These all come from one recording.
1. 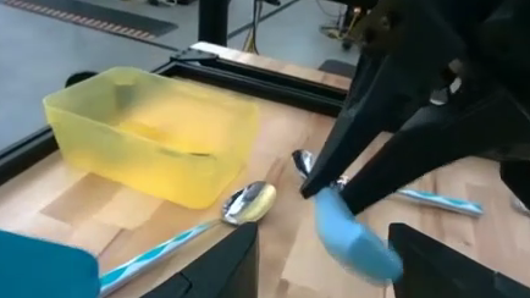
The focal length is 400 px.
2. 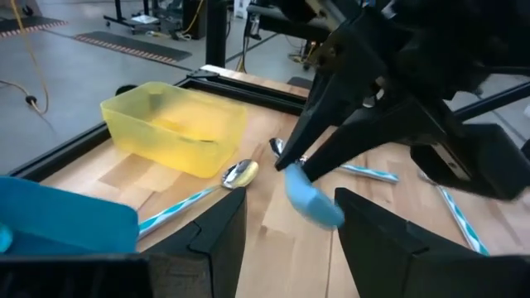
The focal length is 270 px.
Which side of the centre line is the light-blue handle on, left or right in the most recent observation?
left

